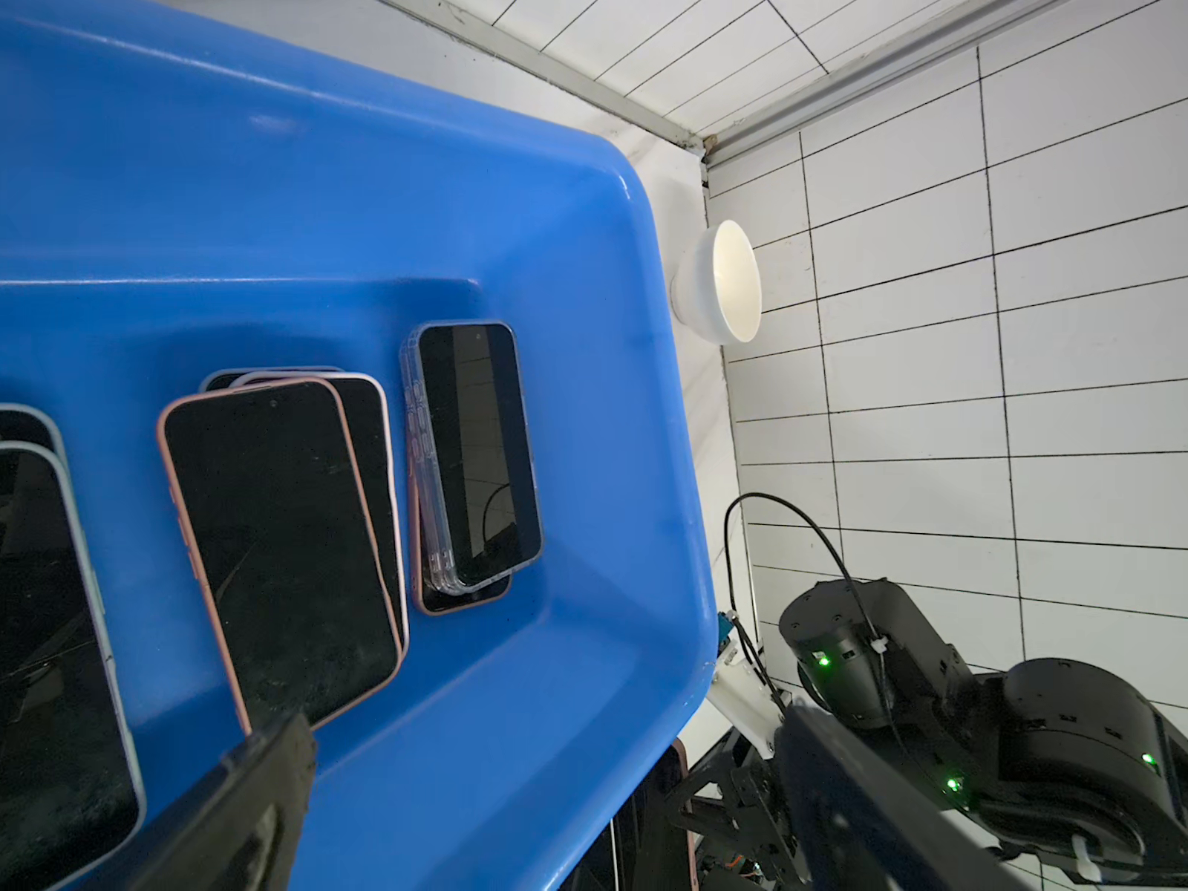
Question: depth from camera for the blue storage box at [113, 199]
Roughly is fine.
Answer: 17 cm

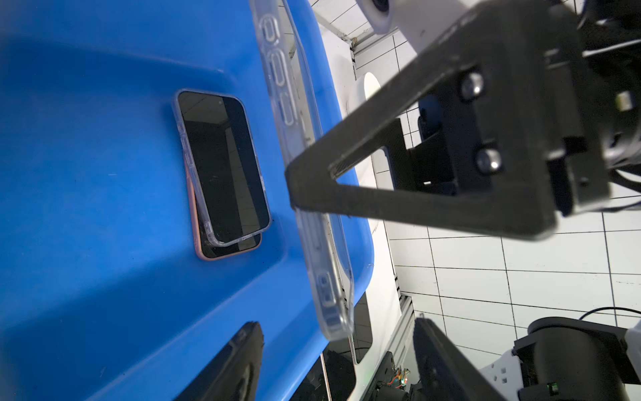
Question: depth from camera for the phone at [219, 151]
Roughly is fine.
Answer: 23 cm

